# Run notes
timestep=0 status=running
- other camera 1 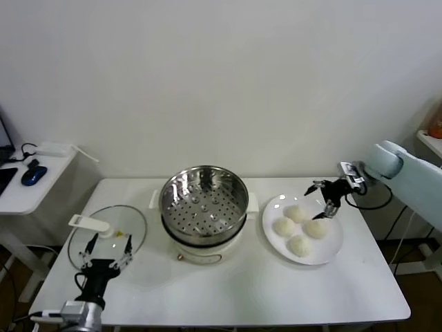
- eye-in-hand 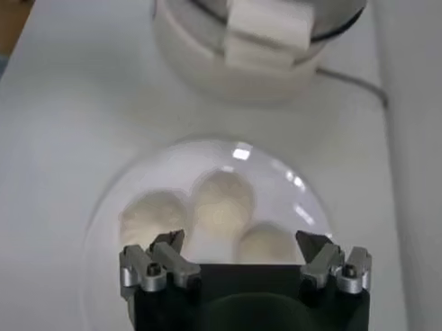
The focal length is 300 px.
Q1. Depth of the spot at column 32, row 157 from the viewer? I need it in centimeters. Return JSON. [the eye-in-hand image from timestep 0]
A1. {"answer_cm": 36.4}

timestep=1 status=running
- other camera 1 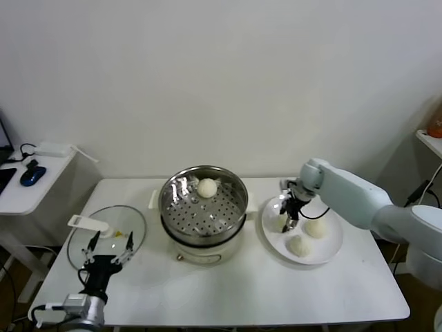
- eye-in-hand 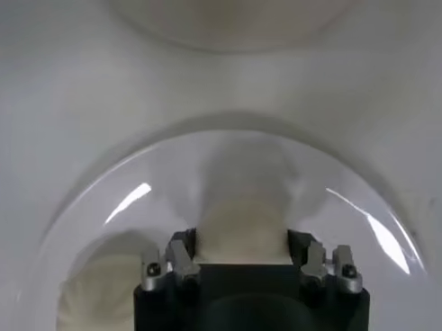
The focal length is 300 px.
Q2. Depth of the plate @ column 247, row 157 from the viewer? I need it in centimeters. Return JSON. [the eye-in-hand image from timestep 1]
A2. {"answer_cm": 24.7}

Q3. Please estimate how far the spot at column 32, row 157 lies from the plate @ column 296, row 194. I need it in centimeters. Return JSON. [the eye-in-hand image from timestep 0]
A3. {"answer_cm": 34.1}

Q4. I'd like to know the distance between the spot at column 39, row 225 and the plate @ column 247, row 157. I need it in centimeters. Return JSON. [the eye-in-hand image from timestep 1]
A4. {"answer_cm": 18.3}

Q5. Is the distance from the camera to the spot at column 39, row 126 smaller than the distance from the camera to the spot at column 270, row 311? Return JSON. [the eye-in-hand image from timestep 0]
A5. {"answer": false}

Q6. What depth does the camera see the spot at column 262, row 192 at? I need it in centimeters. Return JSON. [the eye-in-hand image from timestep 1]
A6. {"answer_cm": 24.8}

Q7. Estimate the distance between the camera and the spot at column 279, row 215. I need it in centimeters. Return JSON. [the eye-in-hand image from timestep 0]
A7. {"answer_cm": 39.2}

